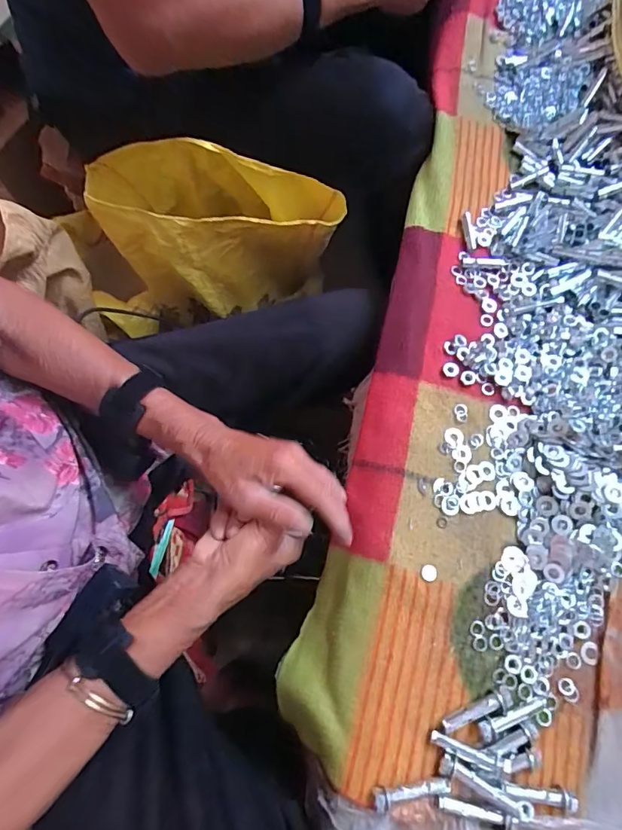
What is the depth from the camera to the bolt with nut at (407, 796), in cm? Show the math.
Opposite edges: (372, 802), (451, 786)
Actual size across the view ≈ 5.9 cm
Apparent size = √((451 − 372)² + (802 − 786)²) = 81 px
Focal length ≈ 460 px
Distance from the camera = focal length × actual size ÷ apparent size = 460 × 5.9 ÷ 81 = 33.5 cm
